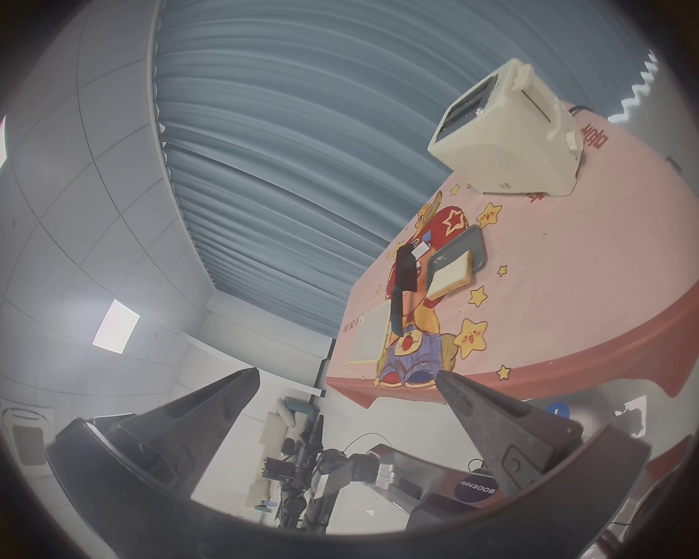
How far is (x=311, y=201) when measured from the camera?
128.0 centimetres

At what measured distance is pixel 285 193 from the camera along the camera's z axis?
1294mm

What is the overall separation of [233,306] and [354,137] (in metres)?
3.861

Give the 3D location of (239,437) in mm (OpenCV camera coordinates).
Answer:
(-2139, 3077, 2656)

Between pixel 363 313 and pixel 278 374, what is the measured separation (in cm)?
350.5

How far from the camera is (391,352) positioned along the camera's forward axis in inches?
17.97

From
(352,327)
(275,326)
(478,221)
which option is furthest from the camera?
(275,326)

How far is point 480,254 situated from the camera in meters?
0.293

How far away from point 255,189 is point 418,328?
1.523m

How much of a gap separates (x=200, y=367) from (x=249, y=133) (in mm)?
3995

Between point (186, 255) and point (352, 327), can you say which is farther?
point (186, 255)

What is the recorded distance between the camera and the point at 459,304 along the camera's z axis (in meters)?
0.310

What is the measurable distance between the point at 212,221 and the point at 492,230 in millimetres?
2374

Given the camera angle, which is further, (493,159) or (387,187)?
(387,187)

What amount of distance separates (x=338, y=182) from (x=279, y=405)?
3.564 metres

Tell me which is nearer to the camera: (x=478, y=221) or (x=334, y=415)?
(x=478, y=221)

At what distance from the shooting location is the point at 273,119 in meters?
0.871

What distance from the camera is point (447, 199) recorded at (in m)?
0.492

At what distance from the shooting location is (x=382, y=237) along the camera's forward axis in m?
1.376

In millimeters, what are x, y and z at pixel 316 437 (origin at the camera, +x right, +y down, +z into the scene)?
(-79, 379, 366)

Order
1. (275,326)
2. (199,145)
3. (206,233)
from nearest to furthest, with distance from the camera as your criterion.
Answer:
(199,145) → (206,233) → (275,326)

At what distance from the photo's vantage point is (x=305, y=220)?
147.9 cm

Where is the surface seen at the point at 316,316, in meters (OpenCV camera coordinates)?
(-0.560, 0.642, 3.178)
